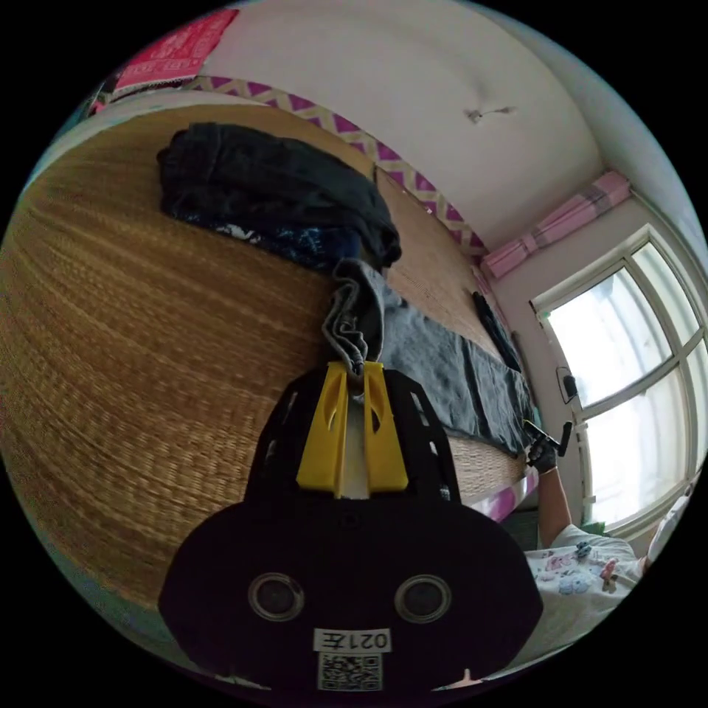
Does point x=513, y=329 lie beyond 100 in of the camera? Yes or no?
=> No.
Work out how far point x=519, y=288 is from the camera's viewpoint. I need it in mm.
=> 1570 mm.
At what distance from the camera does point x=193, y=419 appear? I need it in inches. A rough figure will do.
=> 5 in.
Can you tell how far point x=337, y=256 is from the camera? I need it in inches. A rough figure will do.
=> 10 in.
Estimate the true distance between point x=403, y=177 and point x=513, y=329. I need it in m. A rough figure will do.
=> 1.63 m.
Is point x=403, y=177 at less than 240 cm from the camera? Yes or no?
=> Yes.
